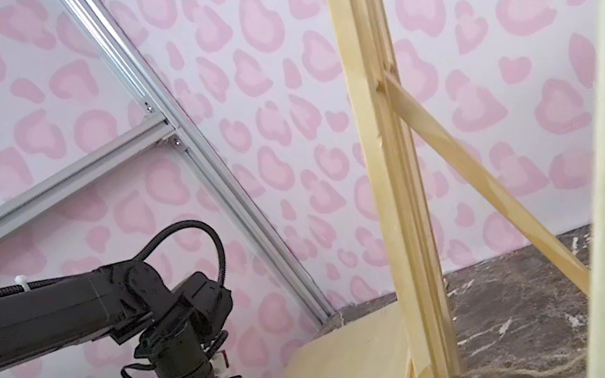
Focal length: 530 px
need distance the spot at pixel 555,292 to the spot at pixel 1,88
[1] 1078 mm
[2] 757 mm
2
How far into the scene is the spot at pixel 209,96, counting from the camera?
[1] 1403 mm
[2] 907 mm
2
Is the spot at pixel 113,201 more remote from the camera than the spot at pixel 461,49?
[1] No
[2] Yes
2
